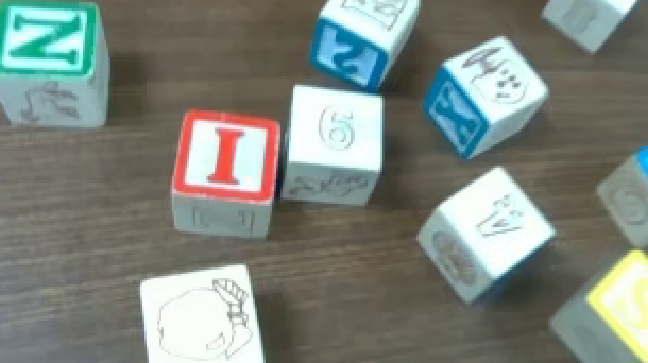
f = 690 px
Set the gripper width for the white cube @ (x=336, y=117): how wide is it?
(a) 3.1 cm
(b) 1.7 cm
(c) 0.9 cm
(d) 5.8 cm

a

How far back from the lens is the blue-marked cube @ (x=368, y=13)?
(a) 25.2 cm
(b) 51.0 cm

a

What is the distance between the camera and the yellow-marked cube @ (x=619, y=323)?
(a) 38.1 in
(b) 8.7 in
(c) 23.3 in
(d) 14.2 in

b

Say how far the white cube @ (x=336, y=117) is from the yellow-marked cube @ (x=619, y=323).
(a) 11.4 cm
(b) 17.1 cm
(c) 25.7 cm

a

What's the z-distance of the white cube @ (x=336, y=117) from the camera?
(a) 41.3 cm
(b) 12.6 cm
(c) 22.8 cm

c

